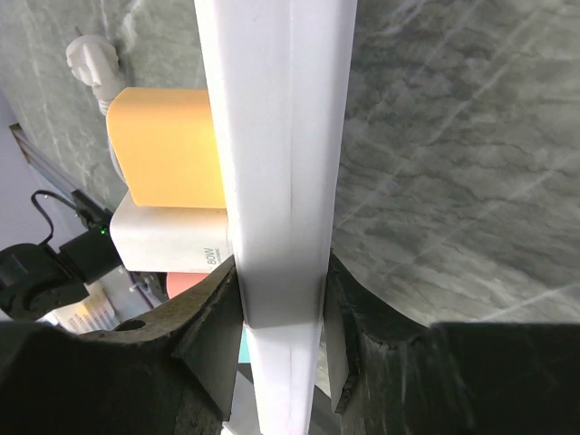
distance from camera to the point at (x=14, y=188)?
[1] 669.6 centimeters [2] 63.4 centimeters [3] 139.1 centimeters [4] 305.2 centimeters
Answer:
[2] 63.4 centimeters
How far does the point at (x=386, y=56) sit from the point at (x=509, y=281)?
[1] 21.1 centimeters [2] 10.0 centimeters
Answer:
[2] 10.0 centimeters
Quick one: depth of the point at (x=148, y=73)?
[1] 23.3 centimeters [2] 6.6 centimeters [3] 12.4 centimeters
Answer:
[1] 23.3 centimeters
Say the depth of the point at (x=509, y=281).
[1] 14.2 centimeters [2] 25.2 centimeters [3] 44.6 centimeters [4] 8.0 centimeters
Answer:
[1] 14.2 centimeters
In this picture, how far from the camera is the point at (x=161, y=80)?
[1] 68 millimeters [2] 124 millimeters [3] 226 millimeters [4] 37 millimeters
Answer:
[3] 226 millimeters
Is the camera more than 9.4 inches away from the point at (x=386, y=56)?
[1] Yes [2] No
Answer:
[2] No
